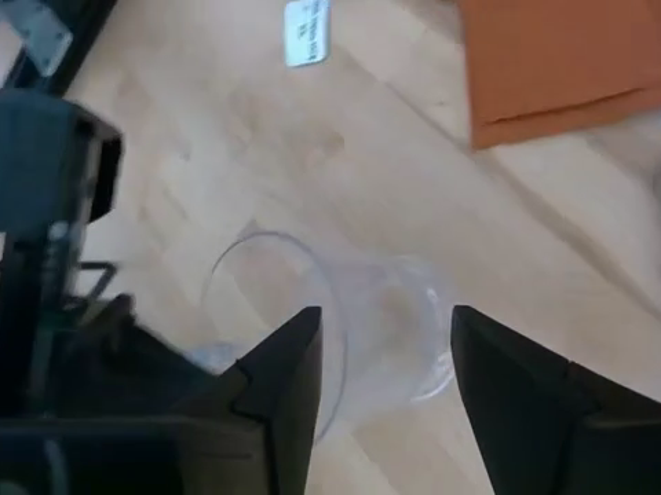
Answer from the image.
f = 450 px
**Question:** Where along the depth axis is the cup near x=372, y=330, counting from the camera? A rough figure will do. Say it as you would aloud.
**Answer:** Eleven inches.

**Question:** What's the camera depth reading for the spot at pixel x=263, y=35? A rough figure will do. Say it as you would aloud.
**Answer:** Fourteen inches.

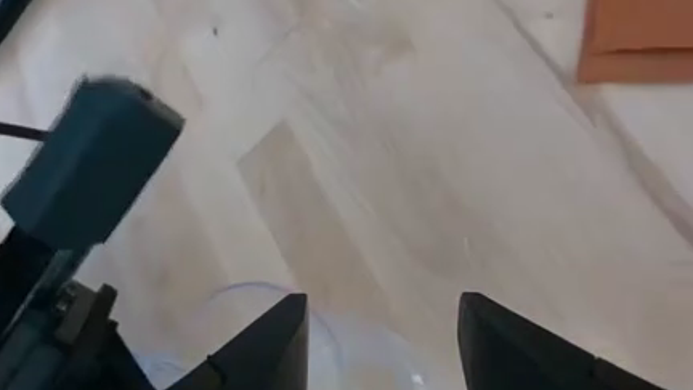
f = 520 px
**Question:** Where along the depth axis is the spot at pixel x=573, y=206, counting from the camera? A rough figure will do. Say it as you would aloud.
**Answer:** Ten inches.

**Question:** What's the camera depth reading for the spot at pixel x=345, y=145? A rough figure will do. Say it as you would aloud.
**Answer:** Thirteen inches.

